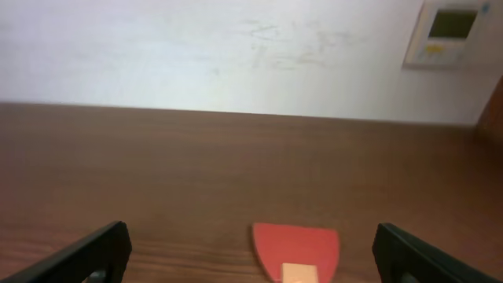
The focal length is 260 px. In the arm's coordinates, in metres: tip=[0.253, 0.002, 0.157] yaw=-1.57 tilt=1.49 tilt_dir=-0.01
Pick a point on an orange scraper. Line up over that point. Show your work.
Orange scraper: pixel (297, 250)
Going straight down, the gripper lands: below the image
Error right in the image ≈ 0.060 m
Error up in the image ≈ 0.117 m
Image right, in the arm's axes = (cos(yaw), sin(yaw)) = (cos(-1.57), sin(-1.57)) = (0.001, -1.000)
Image up, in the arm's axes = (-sin(yaw), cos(yaw)) = (1.000, 0.001)
Move = error right × image right + error up × image up = 0.060 × (0.001, -1.000) + 0.117 × (1.000, 0.001) = (0.117, -0.060) m
Target = tip + move = (0.253, 0.002) + (0.117, -0.060) = (0.370, -0.058) m
Distance to move = √(0.117² + (-0.060)²) = 0.131 m
Lined up to begin with (within 0.02 m)? 0.131 ≥ 0.02, so no
